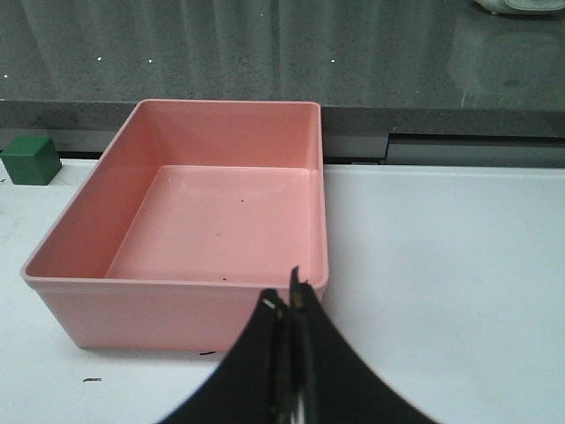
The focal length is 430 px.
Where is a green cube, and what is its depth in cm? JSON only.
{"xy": [30, 158], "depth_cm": 57.7}
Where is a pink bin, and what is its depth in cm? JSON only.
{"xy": [195, 215], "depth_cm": 54.2}
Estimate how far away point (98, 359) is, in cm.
39.4
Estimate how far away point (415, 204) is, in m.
0.57
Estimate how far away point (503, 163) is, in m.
0.64
